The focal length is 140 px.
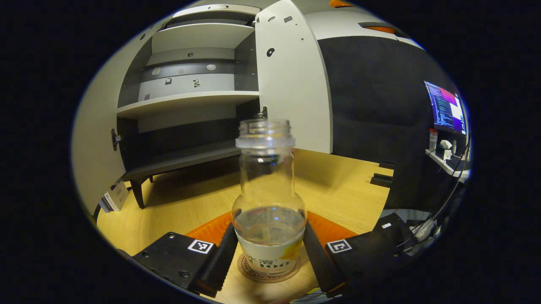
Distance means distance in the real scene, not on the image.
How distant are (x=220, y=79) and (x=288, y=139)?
26.40 inches

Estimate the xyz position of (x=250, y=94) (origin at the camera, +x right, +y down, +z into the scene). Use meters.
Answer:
(-0.062, -0.215, 0.386)

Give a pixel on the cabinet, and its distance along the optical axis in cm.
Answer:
(190, 97), 27.6 cm

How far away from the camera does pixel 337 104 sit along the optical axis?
33.87 inches

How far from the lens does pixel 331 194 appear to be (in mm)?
335

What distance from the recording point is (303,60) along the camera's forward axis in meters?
0.238

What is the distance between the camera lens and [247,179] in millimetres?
90

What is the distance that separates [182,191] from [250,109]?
0.428 meters

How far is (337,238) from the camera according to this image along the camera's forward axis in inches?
3.00

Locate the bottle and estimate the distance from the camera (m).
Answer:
[267,198], 0.089 m

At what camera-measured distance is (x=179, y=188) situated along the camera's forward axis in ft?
1.367

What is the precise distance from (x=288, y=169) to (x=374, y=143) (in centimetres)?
137.3

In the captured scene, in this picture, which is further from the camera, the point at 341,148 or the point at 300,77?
the point at 341,148

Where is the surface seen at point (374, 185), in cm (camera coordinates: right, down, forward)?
(33.8, 11.4, 33.2)

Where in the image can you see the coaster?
[269,278]

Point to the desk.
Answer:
[338, 190]

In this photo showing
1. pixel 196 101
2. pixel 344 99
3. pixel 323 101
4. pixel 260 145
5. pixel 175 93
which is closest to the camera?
pixel 260 145

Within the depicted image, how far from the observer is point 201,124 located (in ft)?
1.721

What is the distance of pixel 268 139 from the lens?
3.17 inches

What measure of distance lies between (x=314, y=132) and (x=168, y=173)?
694 mm

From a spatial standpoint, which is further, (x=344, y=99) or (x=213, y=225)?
(x=344, y=99)
